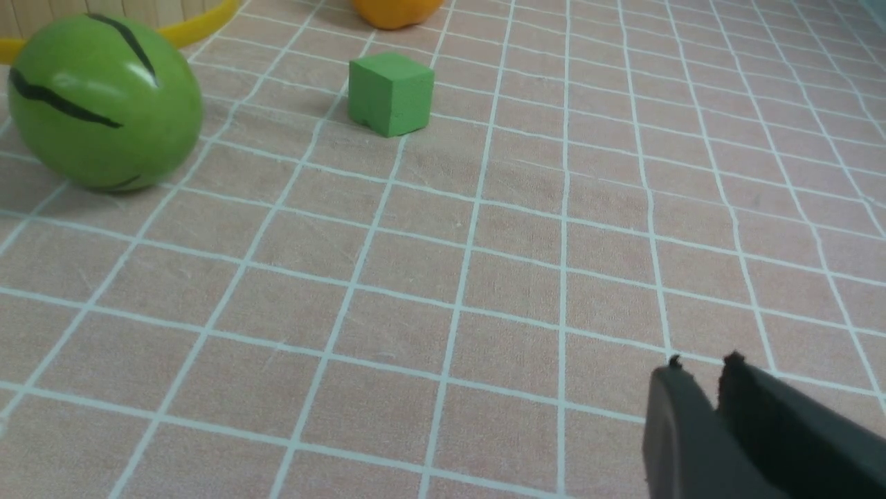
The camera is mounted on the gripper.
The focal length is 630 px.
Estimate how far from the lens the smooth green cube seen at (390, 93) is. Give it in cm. 34.0 cm
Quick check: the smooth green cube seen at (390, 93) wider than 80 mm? No
